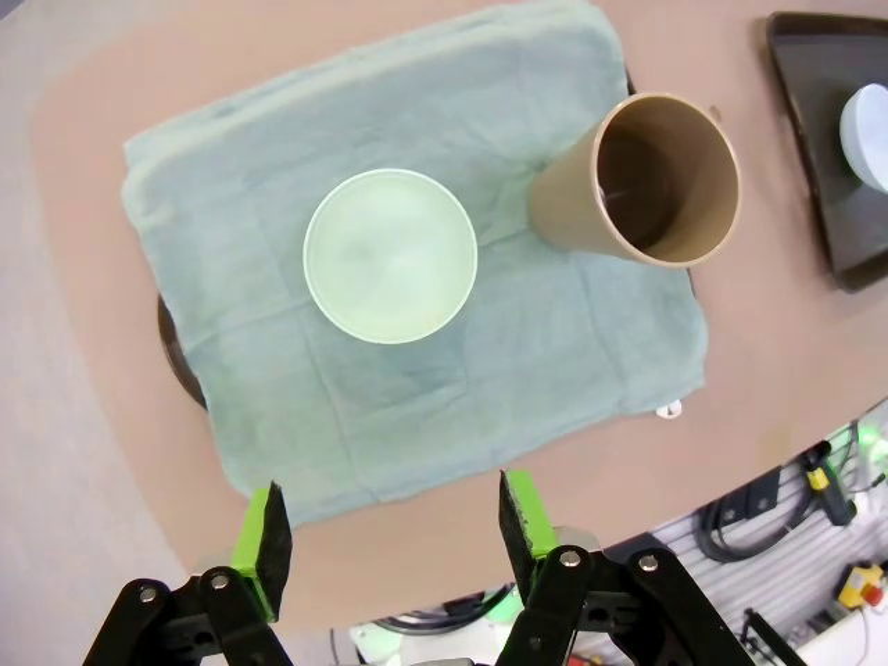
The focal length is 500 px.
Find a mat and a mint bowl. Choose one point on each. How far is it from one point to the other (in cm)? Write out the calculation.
Mat: at (459, 361), depth ≈ 38.6 cm
Mint bowl: at (389, 257), depth ≈ 35.5 cm
Gap in the image plane ≈ 9.1 cm
Depth gap = 38.6 − 35.5 = 3.1 cm
Straight-line distance = √(gap in the image plane² + depth gap²) = √(9.1² + 3.1²) = 9.6 cm
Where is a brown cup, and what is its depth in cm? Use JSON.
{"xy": [652, 181], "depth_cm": 29.8}
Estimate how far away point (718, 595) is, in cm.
62.6
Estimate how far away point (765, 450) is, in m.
0.43
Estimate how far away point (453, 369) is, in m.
0.39
